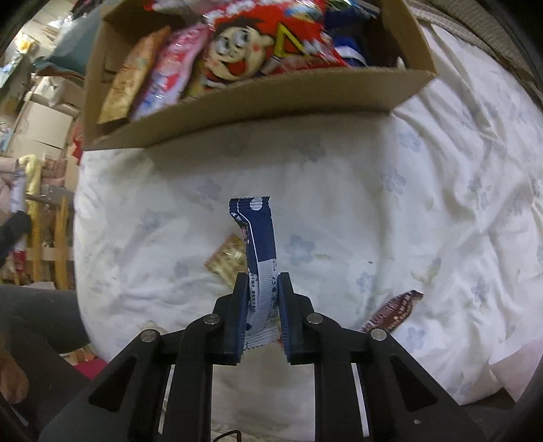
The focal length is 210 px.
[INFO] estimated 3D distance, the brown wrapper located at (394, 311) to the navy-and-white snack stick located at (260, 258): 98 mm.
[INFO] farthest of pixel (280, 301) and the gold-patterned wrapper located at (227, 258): The gold-patterned wrapper located at (227, 258).
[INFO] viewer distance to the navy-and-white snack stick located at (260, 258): 110 mm.
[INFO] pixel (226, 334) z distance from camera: 72 mm.
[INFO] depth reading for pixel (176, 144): 200 mm.
